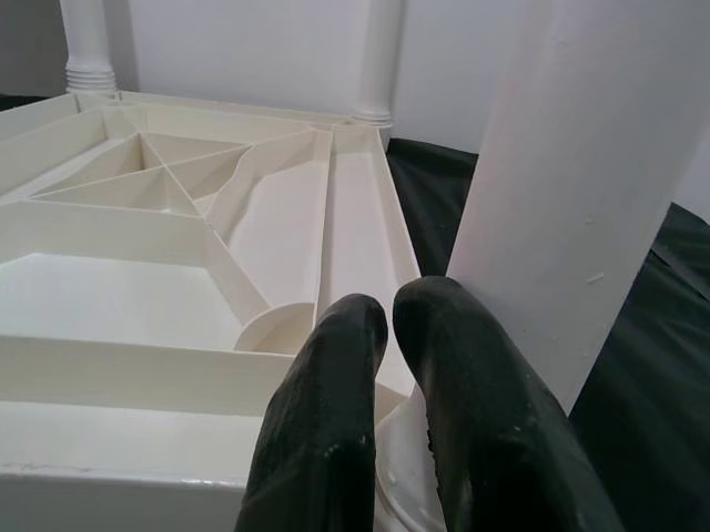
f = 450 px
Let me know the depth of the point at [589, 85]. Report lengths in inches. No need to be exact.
3in from the camera.
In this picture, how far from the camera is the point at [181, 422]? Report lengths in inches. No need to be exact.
6in, roughly.
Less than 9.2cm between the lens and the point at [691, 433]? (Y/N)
N
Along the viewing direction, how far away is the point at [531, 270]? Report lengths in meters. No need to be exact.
The camera is 0.08m from the point at [531, 270].
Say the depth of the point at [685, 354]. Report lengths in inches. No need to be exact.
It's 10in away.
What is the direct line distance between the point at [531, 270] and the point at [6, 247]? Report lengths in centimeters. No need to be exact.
~24cm
